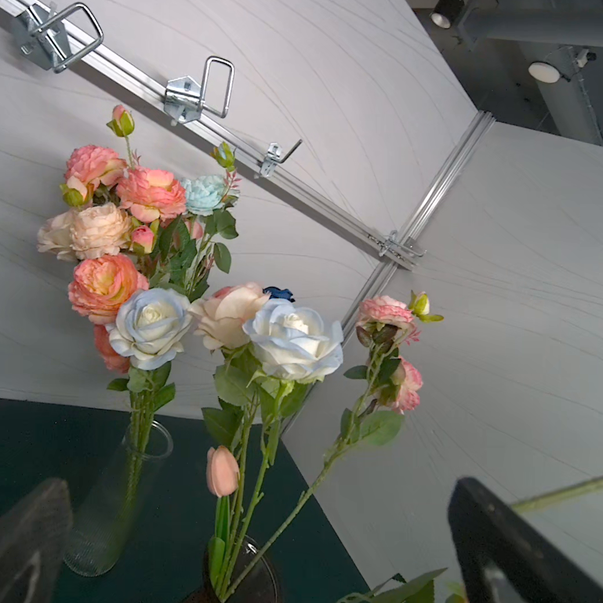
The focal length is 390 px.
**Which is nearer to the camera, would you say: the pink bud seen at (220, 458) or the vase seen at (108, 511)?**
the pink bud

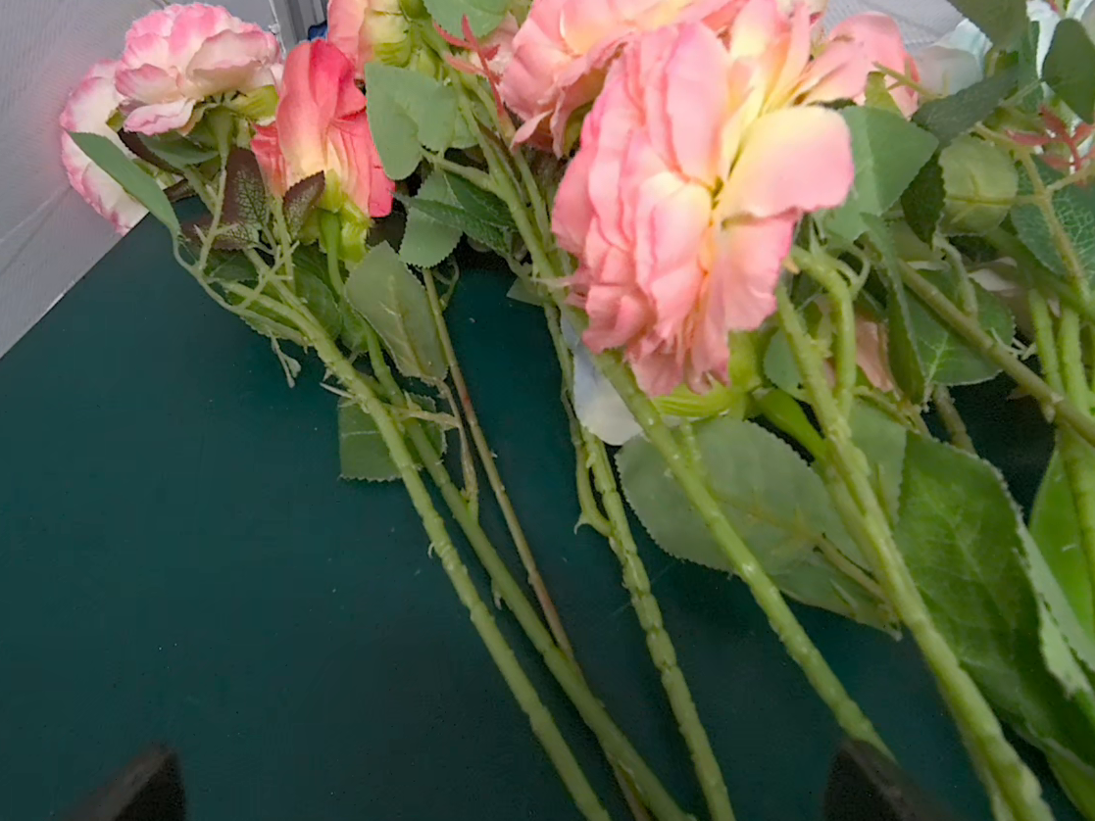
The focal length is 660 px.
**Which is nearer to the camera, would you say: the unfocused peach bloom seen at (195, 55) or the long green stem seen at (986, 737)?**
the long green stem

